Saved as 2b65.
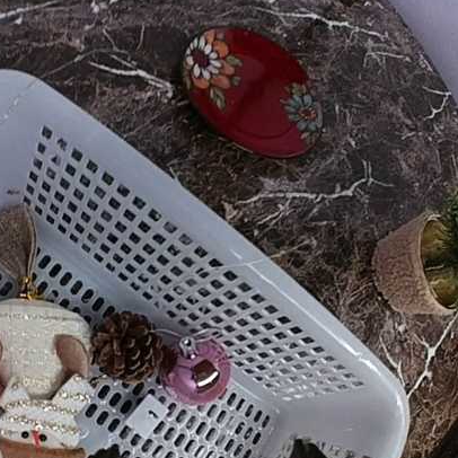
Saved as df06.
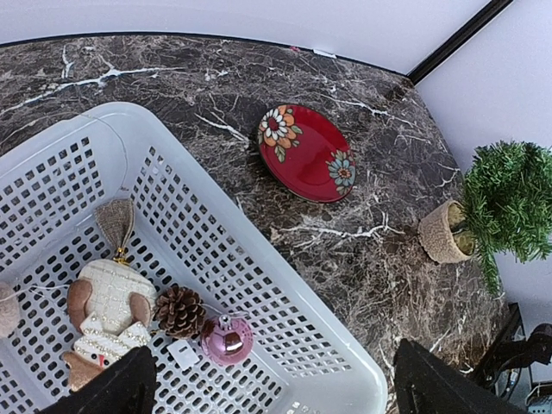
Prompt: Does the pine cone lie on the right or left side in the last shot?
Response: left

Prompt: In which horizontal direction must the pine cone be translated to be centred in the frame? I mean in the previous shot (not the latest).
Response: right

